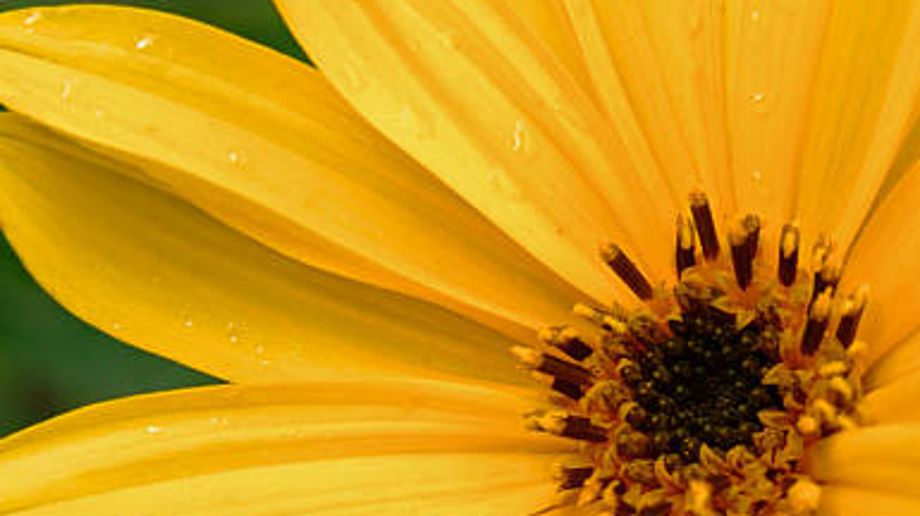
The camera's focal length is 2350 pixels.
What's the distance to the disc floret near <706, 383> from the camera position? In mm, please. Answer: 116 mm
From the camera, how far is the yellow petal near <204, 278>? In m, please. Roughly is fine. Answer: 0.12 m
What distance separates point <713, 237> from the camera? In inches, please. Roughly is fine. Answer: 5 in
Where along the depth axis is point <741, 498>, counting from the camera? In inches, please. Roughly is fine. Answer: 4 in
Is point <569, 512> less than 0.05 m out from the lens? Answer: no
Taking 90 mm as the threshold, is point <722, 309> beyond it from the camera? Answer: yes
